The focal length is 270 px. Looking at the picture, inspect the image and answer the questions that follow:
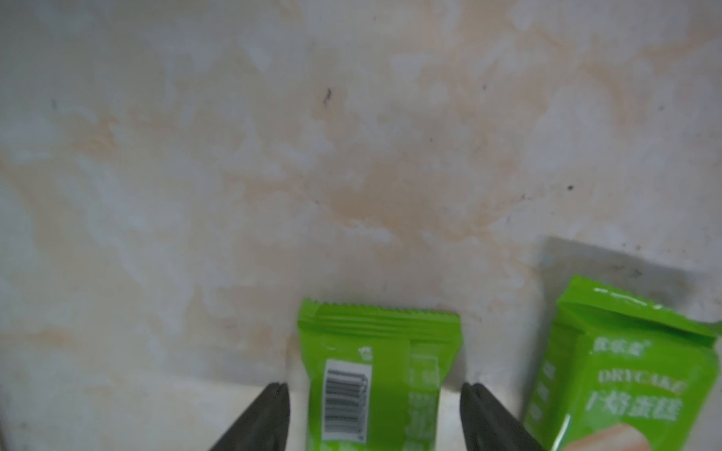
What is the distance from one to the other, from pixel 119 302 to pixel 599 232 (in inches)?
6.41

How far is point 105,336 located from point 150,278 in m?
0.03

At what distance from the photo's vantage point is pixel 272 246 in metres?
0.09

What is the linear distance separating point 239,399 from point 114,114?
0.325 ft

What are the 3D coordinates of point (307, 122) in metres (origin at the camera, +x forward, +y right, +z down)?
(0.083, -0.016, -0.029)

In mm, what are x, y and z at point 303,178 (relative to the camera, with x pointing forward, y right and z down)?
(86, -18, -14)

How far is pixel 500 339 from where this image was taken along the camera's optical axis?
92 millimetres

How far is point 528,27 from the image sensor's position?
3.03 inches

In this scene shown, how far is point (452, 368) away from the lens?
0.10 m

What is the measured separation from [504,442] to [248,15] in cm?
12.5

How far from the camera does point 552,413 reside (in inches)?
3.47

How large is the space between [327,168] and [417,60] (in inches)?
1.56

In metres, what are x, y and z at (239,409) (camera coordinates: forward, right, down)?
(0.100, -0.046, 0.065)

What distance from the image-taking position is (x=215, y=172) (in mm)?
86

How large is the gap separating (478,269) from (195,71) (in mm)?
105

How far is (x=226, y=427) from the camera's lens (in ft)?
0.33

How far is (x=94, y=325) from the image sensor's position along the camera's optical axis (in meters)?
0.10

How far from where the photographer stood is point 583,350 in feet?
0.27
